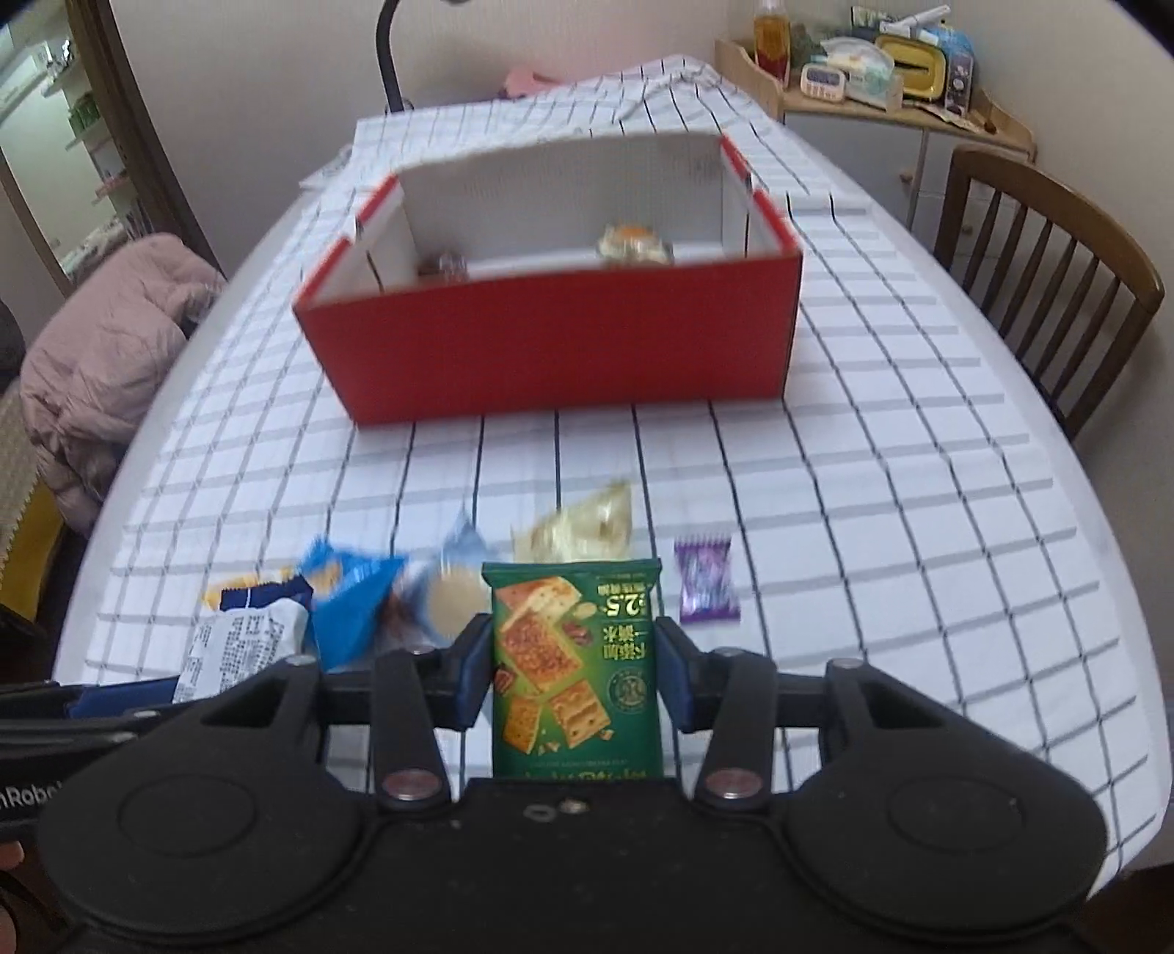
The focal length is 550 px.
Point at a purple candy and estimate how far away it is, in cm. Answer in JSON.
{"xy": [706, 579], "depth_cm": 25.6}
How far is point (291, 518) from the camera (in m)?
0.317
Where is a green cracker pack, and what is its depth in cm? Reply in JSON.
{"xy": [577, 660], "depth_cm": 12.4}
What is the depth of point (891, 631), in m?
0.229
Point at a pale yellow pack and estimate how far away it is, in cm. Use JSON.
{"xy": [587, 525], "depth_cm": 24.0}
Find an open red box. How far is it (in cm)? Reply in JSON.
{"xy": [551, 352], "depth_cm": 29.4}
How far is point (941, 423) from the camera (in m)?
0.296
